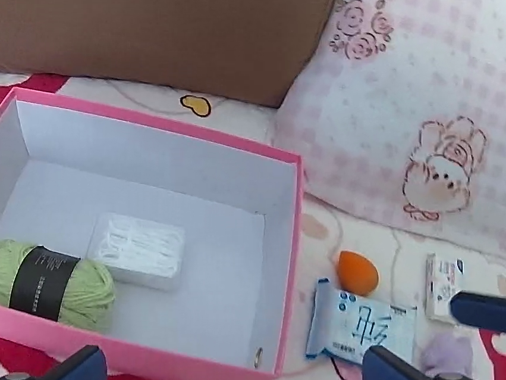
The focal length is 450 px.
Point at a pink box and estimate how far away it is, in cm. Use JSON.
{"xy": [52, 161], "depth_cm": 45.9}
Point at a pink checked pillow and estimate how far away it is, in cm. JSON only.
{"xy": [464, 104], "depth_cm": 44.6}
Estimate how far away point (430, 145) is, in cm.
46.6
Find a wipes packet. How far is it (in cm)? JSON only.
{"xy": [349, 322], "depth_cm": 42.9}
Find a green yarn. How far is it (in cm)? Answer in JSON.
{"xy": [88, 298], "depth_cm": 33.9}
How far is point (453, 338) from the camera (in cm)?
44.1
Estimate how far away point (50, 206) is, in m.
0.440
